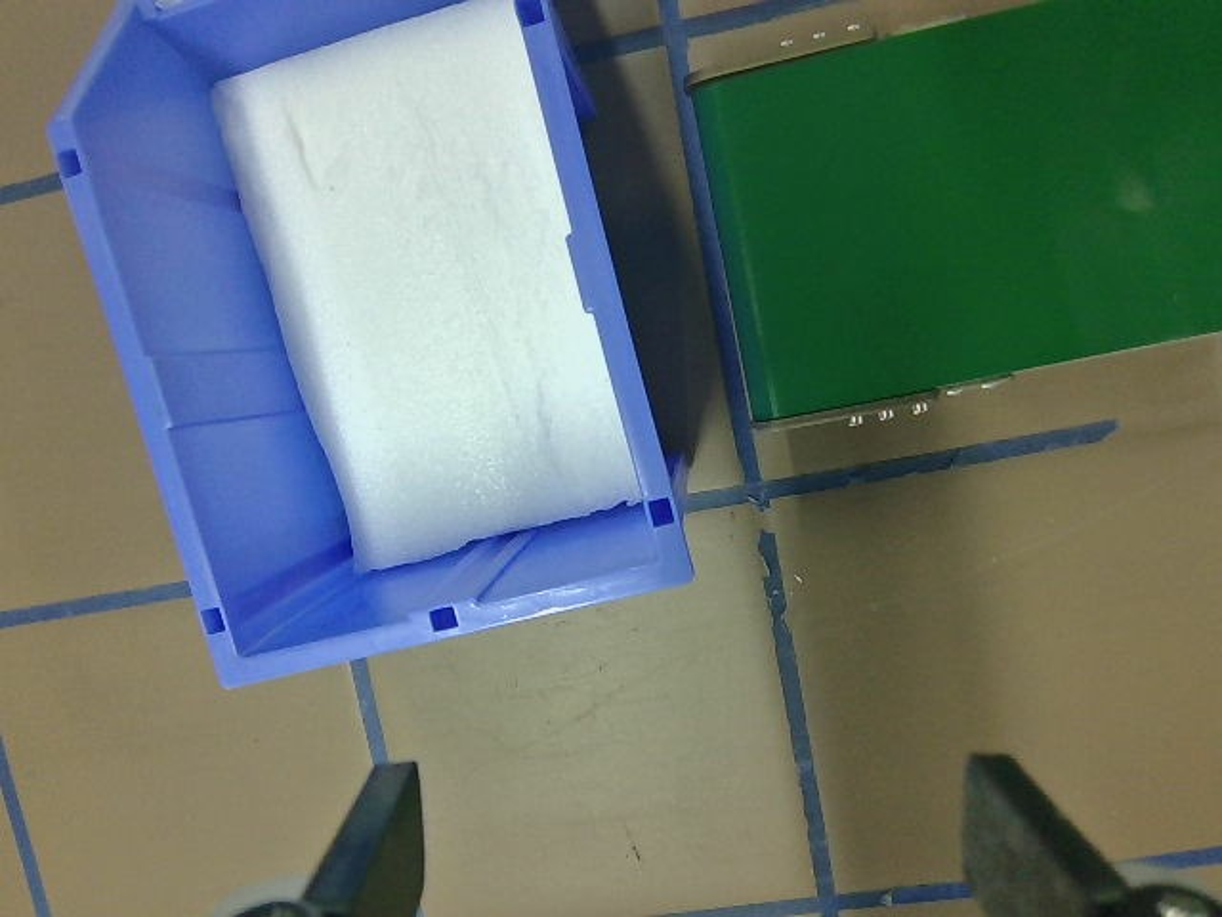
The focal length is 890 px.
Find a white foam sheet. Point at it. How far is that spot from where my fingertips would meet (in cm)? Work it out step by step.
Where the fingertips would meet: pixel (684, 779), depth ≈ 16.0 cm
White foam sheet: pixel (392, 161), depth ≈ 43.6 cm
Ahead = object depth − fingertip depth = 43.6 − 16.0 = 27.6 cm
Right of the fingertips ≈ -12.2 cm
Down from the fingertips ≈ -20.5 cm
Total distance = √(ahead² + right² + down²) = √(27.6² + (-12.2)² + (-20.5)²) = 36.5 cm
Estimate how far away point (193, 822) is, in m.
0.531
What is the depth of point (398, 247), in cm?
43.9
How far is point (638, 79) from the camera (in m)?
0.450
